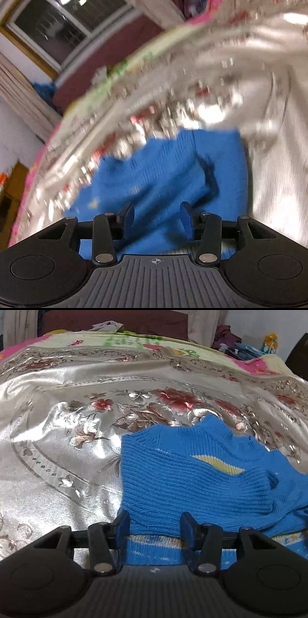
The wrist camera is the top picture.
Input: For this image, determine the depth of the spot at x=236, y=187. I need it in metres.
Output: 0.160
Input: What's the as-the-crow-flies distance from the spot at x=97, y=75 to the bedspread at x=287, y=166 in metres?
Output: 1.880
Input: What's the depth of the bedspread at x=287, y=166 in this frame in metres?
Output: 0.142
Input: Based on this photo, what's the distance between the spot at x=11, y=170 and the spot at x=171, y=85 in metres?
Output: 1.602
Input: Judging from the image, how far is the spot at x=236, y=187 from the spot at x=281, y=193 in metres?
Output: 0.049
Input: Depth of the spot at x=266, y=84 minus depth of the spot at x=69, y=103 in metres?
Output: -1.889
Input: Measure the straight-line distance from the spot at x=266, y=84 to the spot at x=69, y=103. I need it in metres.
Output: 2.359
